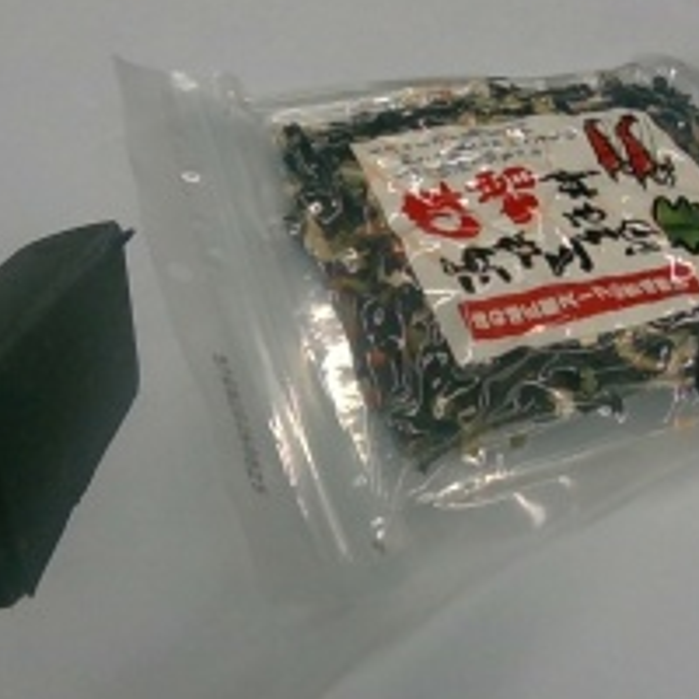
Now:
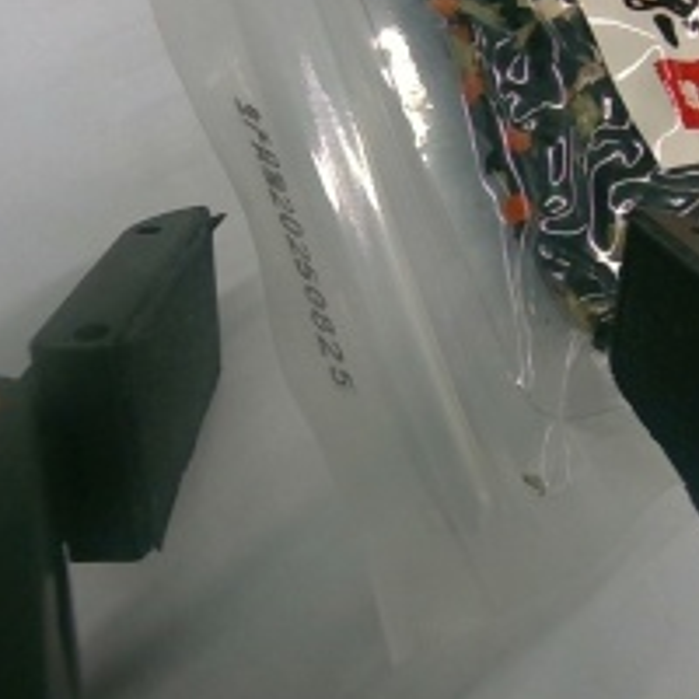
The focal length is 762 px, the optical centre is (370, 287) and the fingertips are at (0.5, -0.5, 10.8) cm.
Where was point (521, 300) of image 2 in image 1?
[376, 448]
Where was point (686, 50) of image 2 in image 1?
[480, 294]
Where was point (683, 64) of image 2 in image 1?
[478, 302]
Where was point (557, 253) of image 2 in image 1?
[396, 422]
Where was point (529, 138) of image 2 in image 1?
[383, 356]
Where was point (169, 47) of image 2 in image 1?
[175, 328]
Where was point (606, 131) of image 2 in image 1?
[428, 347]
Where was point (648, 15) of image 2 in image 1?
[456, 277]
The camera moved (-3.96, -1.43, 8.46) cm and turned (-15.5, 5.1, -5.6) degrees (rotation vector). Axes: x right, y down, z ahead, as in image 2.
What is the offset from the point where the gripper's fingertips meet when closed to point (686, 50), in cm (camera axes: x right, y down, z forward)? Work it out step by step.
Match in image 1: (480, 294)
Lens distortion: small
Corrected for the turn = (480, 294) rotated by (15.5, -5.1, 5.6) degrees = (423, 92)
Shift in x = 423 - 686 = -263 px
Pixels from centre = 423 - 370 = 53 px
Depth = (focal length × move right - pixels from centre × move ahead) / shift = (762 × (-3.96) - 53 × 8.46) / (-263) = (-3017.52 - 448.38) / (-263) = -3465.9 / (-263) = 13.2 cm
Right of the camera = (x - centre x) × depth / focal length = (686 - 370) × 13.2 / 762 = 5.5 cm
Down from the camera = (y - centre y) × depth / focal length = (50 - 287) × 13.2 / 762 = -4.1 cm
From the fingertips = (right, down, depth) - fingertips = (5.5, -4.1, 13.2) - (0.5, -0.5, 10.8) = (5.0, -3.6, 2.4) cm
Is that point where the fingertips would close? no
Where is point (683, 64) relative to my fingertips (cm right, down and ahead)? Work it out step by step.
Match in image 1: (478, 302)
Lens distortion: small
Corrected for the turn = (478, 302) rotated by (15.5, -5.1, 5.6) degrees = (420, 100)
Shift in x = 420 - 683 = -263 px
Pixels from centre = 420 - 370 = 50 px
Depth = (focal length × move right - pixels from centre × move ahead) / shift = (762 × (-3.96) - 50 × 8.46) / (-263) = (-3017.52 - 423) / (-263) = -3440.52 / (-263) = 13.1 cm
Right of the camera = (x - centre x) × depth / focal length = (683 - 370) × 13.1 / 762 = 5.4 cm
Down from the camera = (y - centre y) × depth / focal length = (64 - 287) × 13.1 / 762 = -3.8 cm
From the fingertips = (right, down, depth) - fingertips = (5.4, -3.8, 13.1) - (0.5, -0.5, 10.8) = (4.9, -3.3, 2.3) cm
Is that point where the fingertips would close? no
